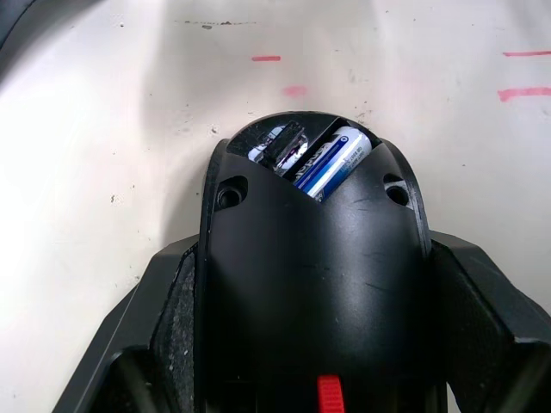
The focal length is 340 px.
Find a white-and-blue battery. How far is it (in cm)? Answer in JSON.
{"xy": [333, 161], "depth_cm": 9.1}
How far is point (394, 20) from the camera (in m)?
0.150
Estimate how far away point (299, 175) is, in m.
0.089
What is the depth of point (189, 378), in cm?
6.8
